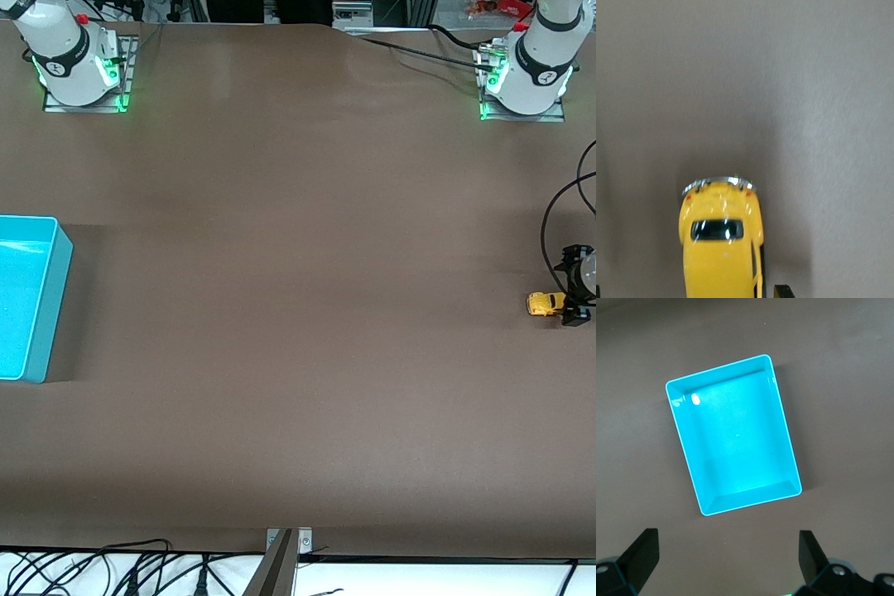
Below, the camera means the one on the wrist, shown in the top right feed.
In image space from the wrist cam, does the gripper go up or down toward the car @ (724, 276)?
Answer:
Up.
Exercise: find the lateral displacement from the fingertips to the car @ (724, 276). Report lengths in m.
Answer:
Right: 0.019m.
